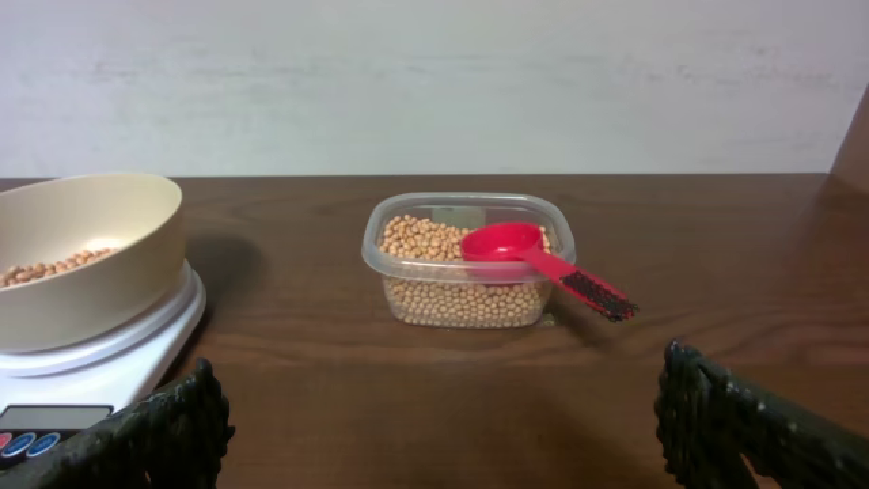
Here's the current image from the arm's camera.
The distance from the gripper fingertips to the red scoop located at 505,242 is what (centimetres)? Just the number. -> 26.7
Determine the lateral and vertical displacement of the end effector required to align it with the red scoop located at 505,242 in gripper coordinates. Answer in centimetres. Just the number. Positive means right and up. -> (5.8, -7.5)
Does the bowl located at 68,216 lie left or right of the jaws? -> left
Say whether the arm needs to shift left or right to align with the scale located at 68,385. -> left
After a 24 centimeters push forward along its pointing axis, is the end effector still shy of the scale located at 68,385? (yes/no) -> No.
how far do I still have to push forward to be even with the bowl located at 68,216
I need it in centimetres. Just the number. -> 26.3
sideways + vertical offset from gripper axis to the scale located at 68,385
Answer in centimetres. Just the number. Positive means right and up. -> (-23.2, -12.7)
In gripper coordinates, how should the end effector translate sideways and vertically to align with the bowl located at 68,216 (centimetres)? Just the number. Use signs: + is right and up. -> (-30.2, -6.0)
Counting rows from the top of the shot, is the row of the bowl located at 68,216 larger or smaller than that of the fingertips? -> Smaller.
